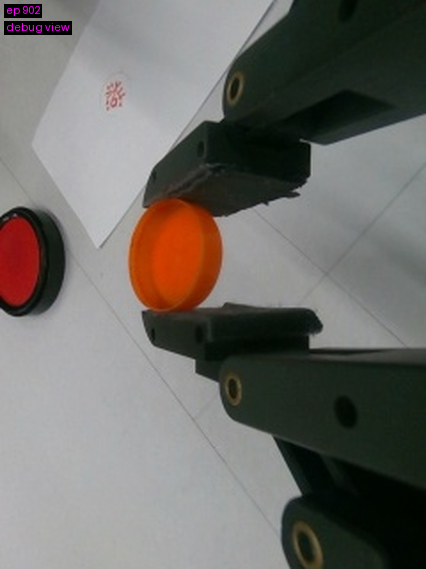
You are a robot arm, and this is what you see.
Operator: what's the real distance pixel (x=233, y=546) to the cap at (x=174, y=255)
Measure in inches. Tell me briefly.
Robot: roughly 5.9 inches
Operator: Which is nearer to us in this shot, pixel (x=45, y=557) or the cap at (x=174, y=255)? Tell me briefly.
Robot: The cap at (x=174, y=255) is nearer the lens.
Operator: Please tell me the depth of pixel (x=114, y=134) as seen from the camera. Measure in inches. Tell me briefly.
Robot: Close to 8.4 inches.
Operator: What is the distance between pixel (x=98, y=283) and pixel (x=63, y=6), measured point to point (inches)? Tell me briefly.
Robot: roughly 7.0 inches
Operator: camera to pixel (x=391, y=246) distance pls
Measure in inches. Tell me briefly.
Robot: I'd say 5.4 inches.
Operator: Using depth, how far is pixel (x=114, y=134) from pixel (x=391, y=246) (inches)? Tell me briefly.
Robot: 6.2 inches or so.
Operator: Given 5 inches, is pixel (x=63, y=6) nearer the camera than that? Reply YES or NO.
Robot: NO
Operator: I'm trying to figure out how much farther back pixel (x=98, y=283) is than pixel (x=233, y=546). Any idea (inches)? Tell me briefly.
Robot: Roughly 2.0 inches farther from the camera.
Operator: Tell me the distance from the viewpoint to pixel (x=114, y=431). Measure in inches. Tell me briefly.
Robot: 8.3 inches or so.
